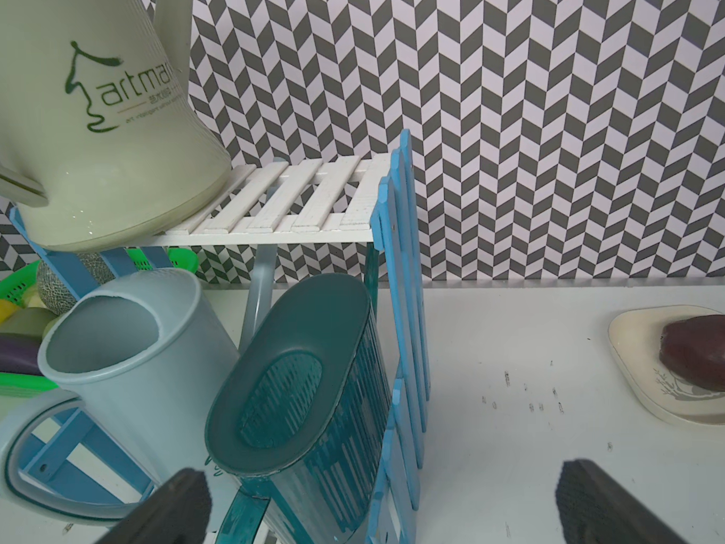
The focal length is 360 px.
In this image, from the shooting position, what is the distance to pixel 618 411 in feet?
1.320

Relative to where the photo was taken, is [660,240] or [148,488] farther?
[660,240]

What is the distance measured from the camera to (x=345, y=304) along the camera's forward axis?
275 millimetres

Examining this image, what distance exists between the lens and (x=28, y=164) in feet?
0.551

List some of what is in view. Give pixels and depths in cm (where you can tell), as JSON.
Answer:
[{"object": "cream jug", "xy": [68, 76], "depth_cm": 15.6}, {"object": "light blue jug", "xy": [135, 371], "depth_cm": 21.3}, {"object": "dark teal jug", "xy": [307, 409]}, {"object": "shelf rack", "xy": [328, 194], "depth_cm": 21.2}]

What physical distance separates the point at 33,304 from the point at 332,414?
0.565 m

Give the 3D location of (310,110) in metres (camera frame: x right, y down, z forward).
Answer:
(-0.071, -0.203, 0.477)

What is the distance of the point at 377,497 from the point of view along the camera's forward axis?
0.654 ft

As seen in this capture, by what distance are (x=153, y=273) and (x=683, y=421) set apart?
1.652 ft

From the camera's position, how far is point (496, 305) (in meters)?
0.545

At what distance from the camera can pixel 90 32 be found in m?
0.156

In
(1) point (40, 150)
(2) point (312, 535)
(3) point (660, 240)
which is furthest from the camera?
(3) point (660, 240)

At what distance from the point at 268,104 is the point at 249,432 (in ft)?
1.319

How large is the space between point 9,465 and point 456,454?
364 millimetres

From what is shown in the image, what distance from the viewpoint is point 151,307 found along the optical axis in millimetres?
230

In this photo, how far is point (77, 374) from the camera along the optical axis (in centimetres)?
20.9

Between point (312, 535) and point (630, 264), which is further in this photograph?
point (630, 264)

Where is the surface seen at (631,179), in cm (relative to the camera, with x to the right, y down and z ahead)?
(33.9, -11.0, 46.9)
